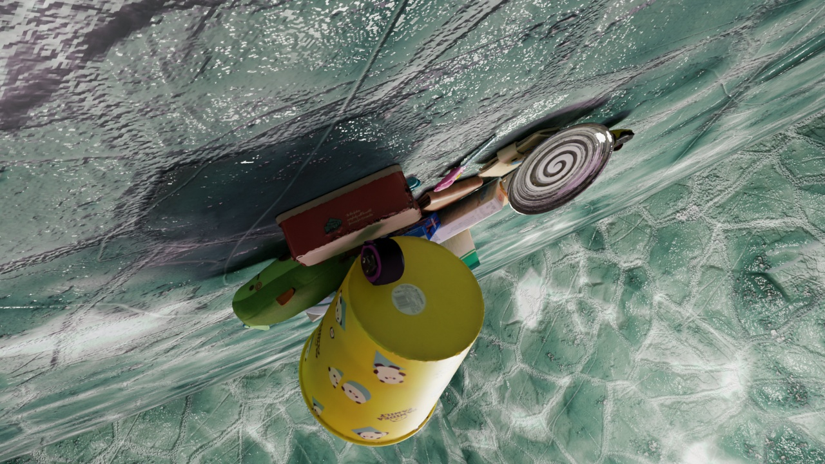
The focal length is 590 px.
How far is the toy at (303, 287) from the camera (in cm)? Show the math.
Opposite edges: (235, 316), (359, 246)
Physical size across the view: about 20.8 cm
Size in pixels = sqrt((359 - 235)^2 + (316 - 246)^2) = 142 px
Depth = focal length * physical size / size in pixels = 590 * 20.8 / 142 = 86.4 cm
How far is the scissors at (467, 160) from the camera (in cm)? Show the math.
Opposite edges: (494, 133), (437, 191)
Physical size across the view: about 11.2 cm
Size in pixels = sqrt((494 - 437)^2 + (191 - 133)^2) = 81 px
Depth = focal length * physical size / size in pixels = 590 * 11.2 / 81 = 81.6 cm
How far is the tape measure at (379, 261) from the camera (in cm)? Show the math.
Opposite edges: (382, 237), (382, 285)
Physical size across the view: about 5.7 cm
Size in pixels = 285 - 237 = 48 px
Depth = focal length * physical size / size in pixels = 590 * 5.7 / 48 = 70.1 cm
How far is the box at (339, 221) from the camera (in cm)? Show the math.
Opposite edges: (287, 246), (411, 191)
Physical size across the view: about 17.0 cm
Size in pixels = sqrt((411 - 287)^2 + (246 - 191)^2) = 136 px
Depth = focal length * physical size / size in pixels = 590 * 17.0 / 136 = 73.8 cm
